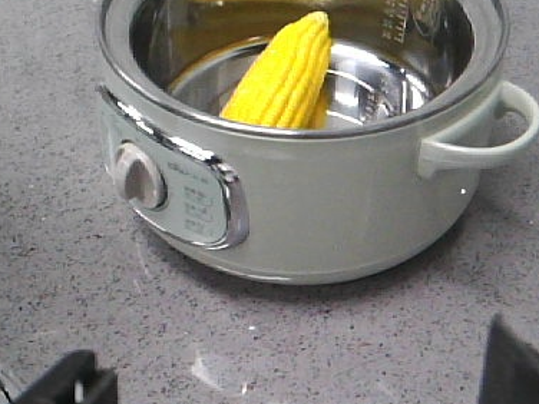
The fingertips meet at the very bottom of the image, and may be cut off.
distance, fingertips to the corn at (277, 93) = 12.7 inches
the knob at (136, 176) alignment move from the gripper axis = 3.3 inches left, then 2.0 inches down
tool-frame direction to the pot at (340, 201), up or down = down
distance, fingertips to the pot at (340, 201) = 9.9 inches
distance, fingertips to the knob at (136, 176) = 11.0 inches
